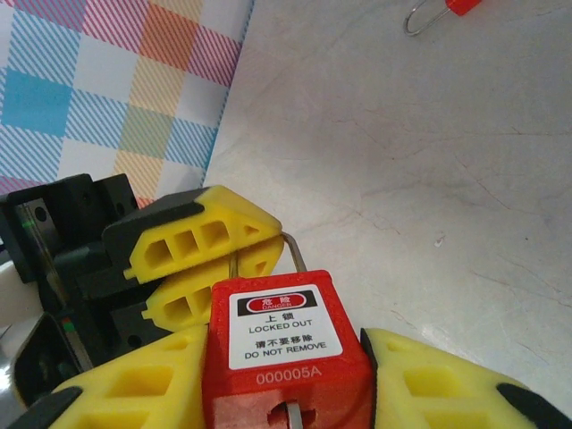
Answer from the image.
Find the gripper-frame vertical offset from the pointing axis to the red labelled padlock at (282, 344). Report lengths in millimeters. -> up: 11 mm
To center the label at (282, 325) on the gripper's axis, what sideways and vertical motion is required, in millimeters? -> left: 1 mm, up: 11 mm
